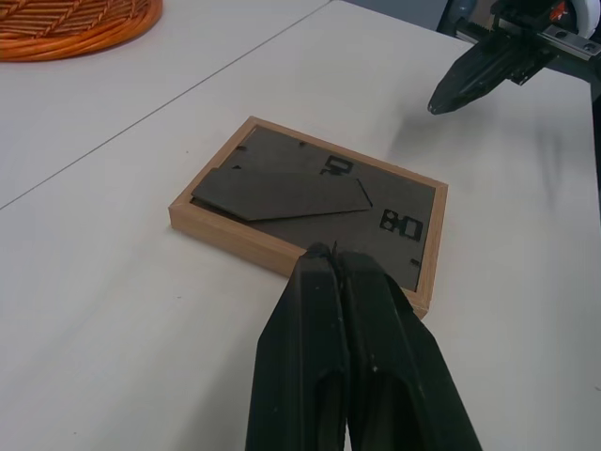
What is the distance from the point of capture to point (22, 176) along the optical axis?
25.3 centimetres

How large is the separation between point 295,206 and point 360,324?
17.1cm

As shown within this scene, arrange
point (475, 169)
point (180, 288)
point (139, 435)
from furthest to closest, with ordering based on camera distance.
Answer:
point (475, 169) > point (180, 288) > point (139, 435)

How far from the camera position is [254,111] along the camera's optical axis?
338mm

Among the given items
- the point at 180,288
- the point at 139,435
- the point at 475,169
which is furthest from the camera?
the point at 475,169

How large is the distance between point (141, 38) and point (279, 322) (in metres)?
0.440

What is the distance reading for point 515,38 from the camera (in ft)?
0.842

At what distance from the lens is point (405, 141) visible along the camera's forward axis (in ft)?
1.132

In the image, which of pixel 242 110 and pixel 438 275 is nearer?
pixel 438 275

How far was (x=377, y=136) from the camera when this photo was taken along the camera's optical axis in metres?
0.342

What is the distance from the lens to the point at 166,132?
11.91 inches

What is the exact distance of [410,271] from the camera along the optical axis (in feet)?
0.716

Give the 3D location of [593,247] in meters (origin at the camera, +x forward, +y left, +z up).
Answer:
(0.290, -0.235, -0.015)

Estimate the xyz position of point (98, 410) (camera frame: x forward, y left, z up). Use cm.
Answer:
(17.1, 9.3, -8.5)

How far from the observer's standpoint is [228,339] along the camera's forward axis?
20.2 cm

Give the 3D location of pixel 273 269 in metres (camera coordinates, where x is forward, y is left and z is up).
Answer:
(0.229, 0.015, -0.025)

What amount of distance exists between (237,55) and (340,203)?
0.862 feet

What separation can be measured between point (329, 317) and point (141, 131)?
28.6 centimetres

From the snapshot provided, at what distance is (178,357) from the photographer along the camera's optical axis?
0.192 m

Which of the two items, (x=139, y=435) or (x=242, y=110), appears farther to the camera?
(x=242, y=110)

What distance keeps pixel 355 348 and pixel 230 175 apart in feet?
0.634

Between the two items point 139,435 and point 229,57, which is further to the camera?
point 229,57

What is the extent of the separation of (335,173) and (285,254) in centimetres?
8.1
